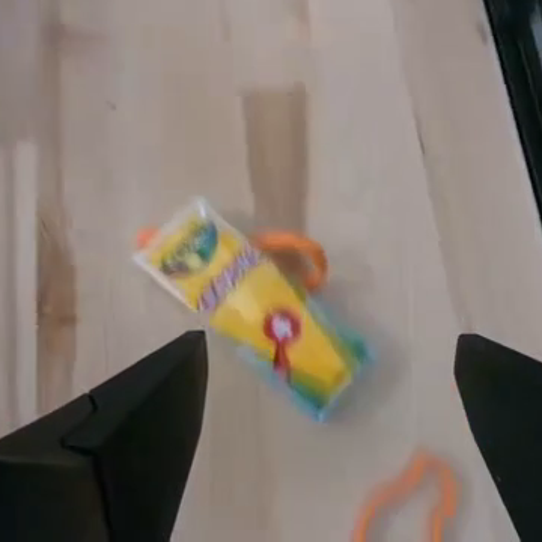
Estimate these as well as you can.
How far forward of the tool tip is the yellow crayon pack at pixel [250, 307], along the tool axis?
Along the tool axis, the yellow crayon pack at pixel [250, 307] sits beyond the tool tip by 3.1 inches.
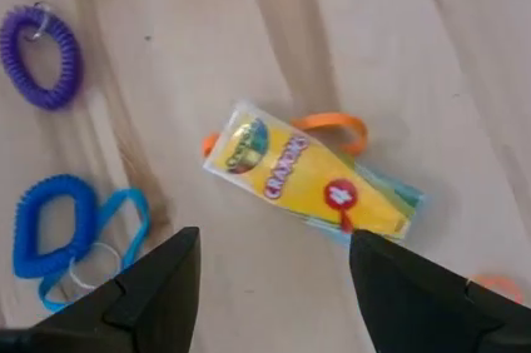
How far forward of the tool tip is the yellow crayon pack at pixel [311, 188], along the tool axis?
Along the tool axis, the yellow crayon pack at pixel [311, 188] sits beyond the tool tip by 3.1 inches.
